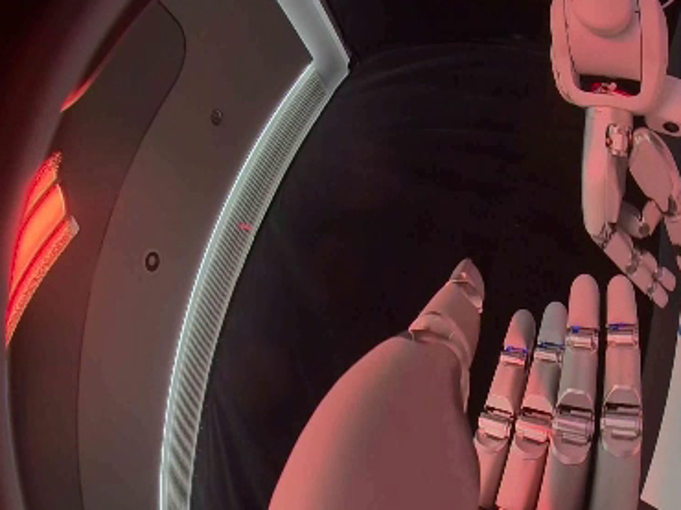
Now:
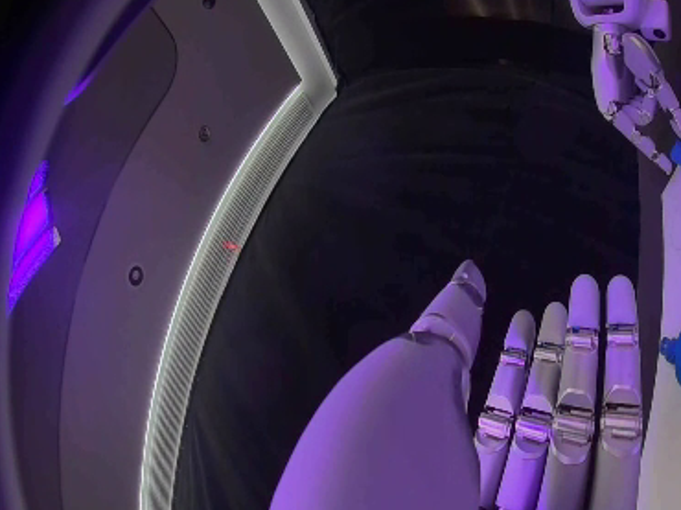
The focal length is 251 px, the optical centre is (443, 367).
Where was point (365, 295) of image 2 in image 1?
[384, 273]
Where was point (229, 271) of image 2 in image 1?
[244, 252]
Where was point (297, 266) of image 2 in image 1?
[314, 245]
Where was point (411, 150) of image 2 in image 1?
[427, 128]
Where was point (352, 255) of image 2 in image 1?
[370, 233]
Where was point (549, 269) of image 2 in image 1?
[565, 250]
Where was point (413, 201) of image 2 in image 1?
[430, 180]
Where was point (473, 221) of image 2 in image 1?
[491, 201]
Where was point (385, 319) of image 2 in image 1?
[404, 297]
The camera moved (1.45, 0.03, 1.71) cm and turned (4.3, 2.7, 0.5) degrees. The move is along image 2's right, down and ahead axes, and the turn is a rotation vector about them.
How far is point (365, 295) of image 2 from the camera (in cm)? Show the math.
Match in image 1: (384, 273)
Lens distortion: too large to triangulate
Depth ≈ 60.7 cm
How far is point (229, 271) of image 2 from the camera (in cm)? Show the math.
Match in image 1: (244, 252)
Lens distortion: too large to triangulate
Depth ≈ 85.1 cm
